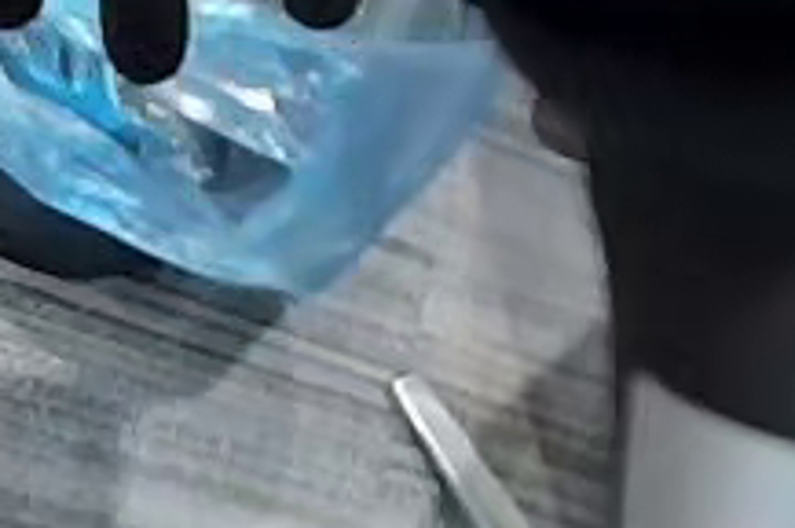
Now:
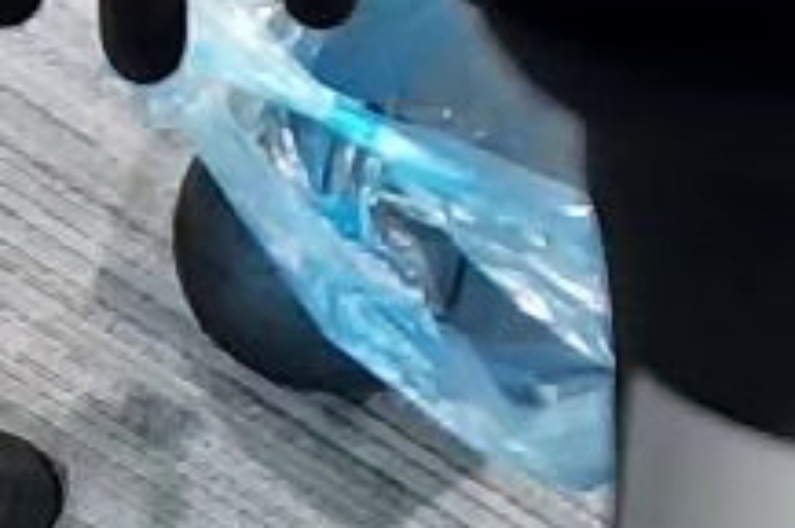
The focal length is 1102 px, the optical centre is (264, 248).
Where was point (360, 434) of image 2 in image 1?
[157, 310]
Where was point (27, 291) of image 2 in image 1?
out of view
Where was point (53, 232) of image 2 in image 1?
out of view
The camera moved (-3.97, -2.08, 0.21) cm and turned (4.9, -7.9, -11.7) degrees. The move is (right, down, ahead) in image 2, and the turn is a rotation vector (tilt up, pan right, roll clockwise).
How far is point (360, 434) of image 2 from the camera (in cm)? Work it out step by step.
Same point in image 1: (157, 310)
Lens distortion: small
Without the rotation = (157, 310) rotated by (-4.9, 7.9, 11.7) degrees = (288, 397)
Parallax in x = 288 - 360 = -72 px
Pixels from centre = 288 - 264 = 24 px
Depth = (focal length * move right - pixels from centre * move ahead) / parallax = (1102 * (-3.97) - 24 * 0.21) / (-72) = (-4374.94 - 5.04) / (-72) = -4379.98 / (-72) = 60.8 cm
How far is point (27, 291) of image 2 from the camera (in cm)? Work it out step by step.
Same point in image 1: out of view, so can't triangulate
Depth by eye ~ 55.4 cm
